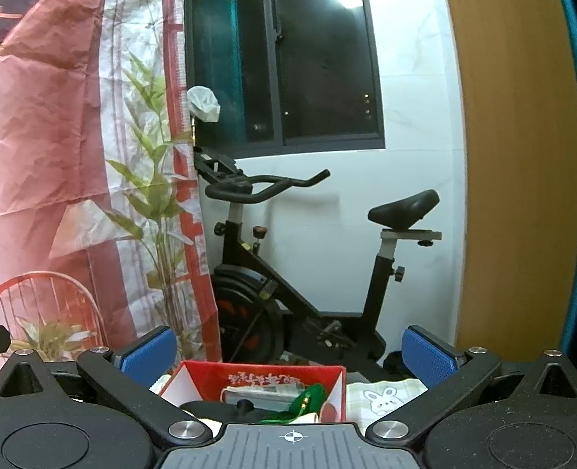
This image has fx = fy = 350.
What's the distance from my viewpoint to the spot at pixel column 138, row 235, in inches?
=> Its depth is about 38 in.
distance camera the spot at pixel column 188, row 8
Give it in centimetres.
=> Roughly 168 cm from the viewpoint.
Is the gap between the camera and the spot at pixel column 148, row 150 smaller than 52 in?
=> Yes
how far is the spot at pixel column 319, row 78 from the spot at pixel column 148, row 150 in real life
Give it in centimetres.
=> Roughly 89 cm.
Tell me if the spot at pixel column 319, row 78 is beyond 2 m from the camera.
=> No
